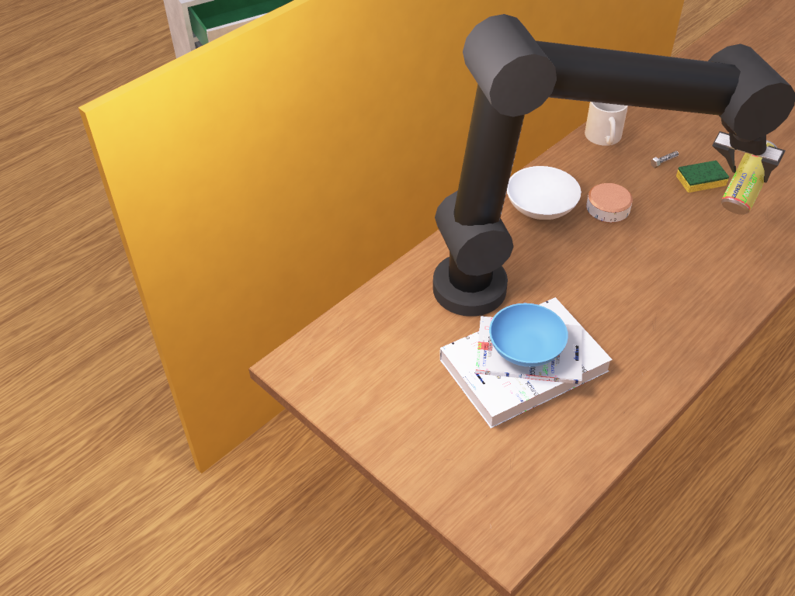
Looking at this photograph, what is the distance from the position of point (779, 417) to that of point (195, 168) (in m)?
1.544

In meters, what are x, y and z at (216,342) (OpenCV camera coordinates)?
(-0.387, 0.095, 1.929)

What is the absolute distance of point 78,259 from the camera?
2.650 m

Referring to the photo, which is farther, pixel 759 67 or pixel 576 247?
pixel 576 247

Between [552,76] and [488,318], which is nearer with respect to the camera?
[552,76]

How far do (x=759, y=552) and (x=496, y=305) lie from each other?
92.8 cm

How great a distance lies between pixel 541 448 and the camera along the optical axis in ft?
4.621

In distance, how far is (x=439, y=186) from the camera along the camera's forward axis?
2.264m

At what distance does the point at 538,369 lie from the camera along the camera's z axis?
57.48 inches

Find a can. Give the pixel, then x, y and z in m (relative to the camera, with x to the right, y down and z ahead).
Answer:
[609, 202], at (0.408, -0.183, 1.741)

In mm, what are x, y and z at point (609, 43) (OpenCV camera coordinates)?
(593, -712, 2532)

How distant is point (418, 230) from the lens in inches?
90.61

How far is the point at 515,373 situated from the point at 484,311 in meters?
0.167

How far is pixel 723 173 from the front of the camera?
181.2 centimetres

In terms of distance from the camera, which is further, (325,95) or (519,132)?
(325,95)

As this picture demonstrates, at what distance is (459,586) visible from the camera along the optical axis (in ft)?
6.416

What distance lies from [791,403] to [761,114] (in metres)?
1.150

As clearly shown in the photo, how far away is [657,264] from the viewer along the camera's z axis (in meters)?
1.677
